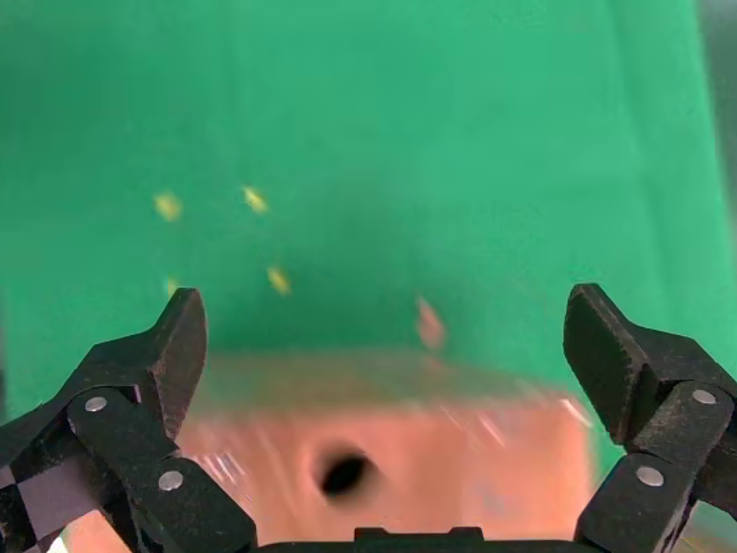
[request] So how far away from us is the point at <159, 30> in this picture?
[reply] About 0.41 m
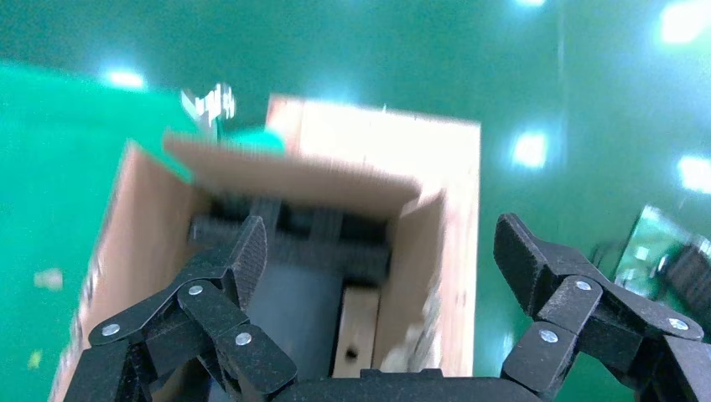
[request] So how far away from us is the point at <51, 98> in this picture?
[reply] About 0.46 m
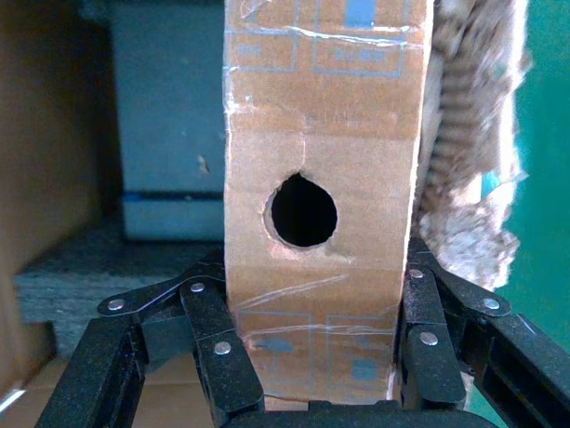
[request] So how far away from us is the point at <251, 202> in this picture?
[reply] About 0.10 m
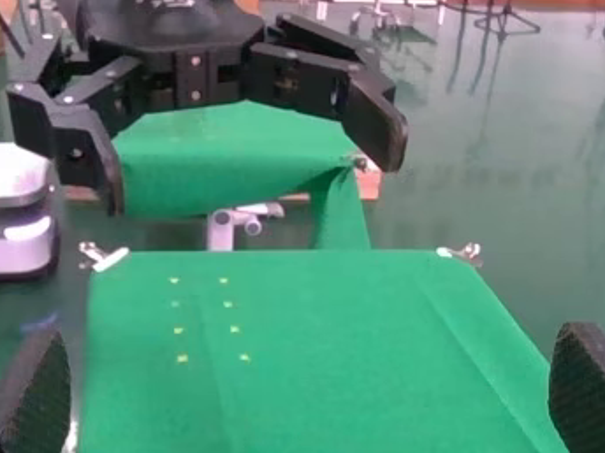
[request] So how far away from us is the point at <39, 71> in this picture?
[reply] About 0.28 m
